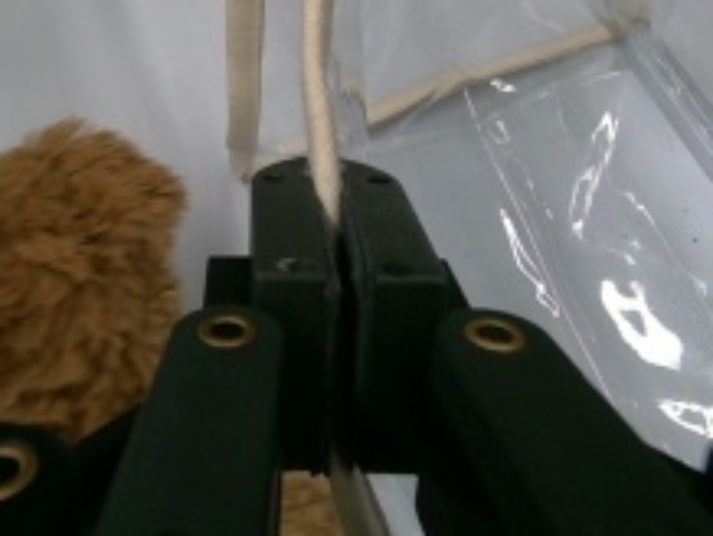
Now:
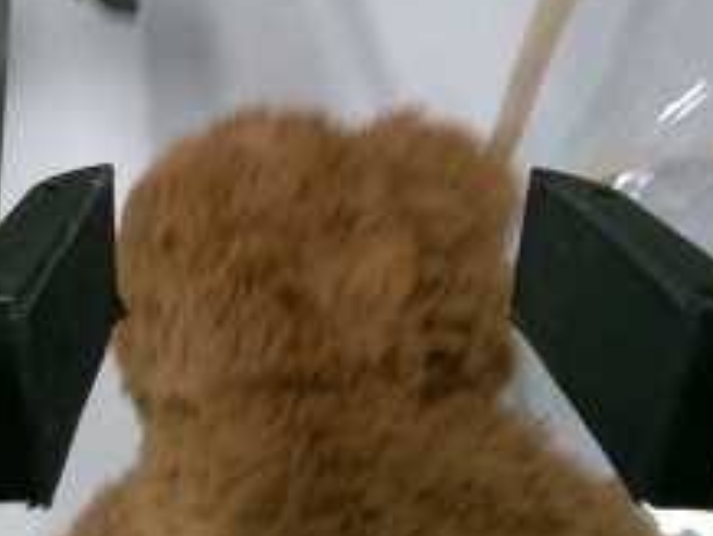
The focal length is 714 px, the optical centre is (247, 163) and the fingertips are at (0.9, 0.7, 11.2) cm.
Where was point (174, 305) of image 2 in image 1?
out of view
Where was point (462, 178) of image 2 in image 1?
[91, 212]
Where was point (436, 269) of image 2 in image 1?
[41, 332]
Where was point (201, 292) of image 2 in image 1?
out of view
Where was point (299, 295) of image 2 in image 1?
out of view
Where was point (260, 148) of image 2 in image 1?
out of view
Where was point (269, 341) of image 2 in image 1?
out of view
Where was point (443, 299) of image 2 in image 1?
[50, 364]
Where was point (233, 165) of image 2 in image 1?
out of view
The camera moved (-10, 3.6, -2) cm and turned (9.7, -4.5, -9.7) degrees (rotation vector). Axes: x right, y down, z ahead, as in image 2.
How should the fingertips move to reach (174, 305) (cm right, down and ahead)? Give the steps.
In image 1: out of view, so can't triangulate
Depth by eye ≈ 18.8 cm
Right of the camera = (x − centre x) × depth / focal length = (174 − 247) × 18.8 / 714 = -1.9 cm
Down from the camera = (y − centre y) × depth / focal length = (305 − 163) × 18.8 / 714 = 3.7 cm
Offset = (right, down, depth) − fingertips = (-1.9, 3.7, 18.8) − (0.9, 0.7, 11.2) = (-2.8, 3.0, 7.6) cm
Between the fingers? no
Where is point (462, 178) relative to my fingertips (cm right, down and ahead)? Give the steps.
In image 1: (91, 212)
Lens distortion: small
Corrected for the turn = (91, 212) rotated by (-9.7, 4.5, 9.7) degrees = (130, 311)
Parallax in x = 130 − 462 = -332 px
Pixels from centre = 130 − 247 = -117 px
Depth = (focal length × move right − pixels from centre × move ahead) / parallax = (714 × (-10) − (-117) × (-2)) / (-332) = (-7140 − 234) / (-332) = -7374 / (-332) = 22.2 cm
Right of the camera = (x − centre x) × depth / focal length = (462 − 247) × 22.2 / 714 = 6.7 cm
Down from the camera = (y − centre y) × depth / focal length = (178 − 163) × 22.2 / 714 = 0.5 cm
Offset = (right, down, depth) − fingertips = (6.7, 0.5, 22.2) − (0.9, 0.7, 11.2) = (5.8, -0.2, 11.0) cm
Between the fingers? no
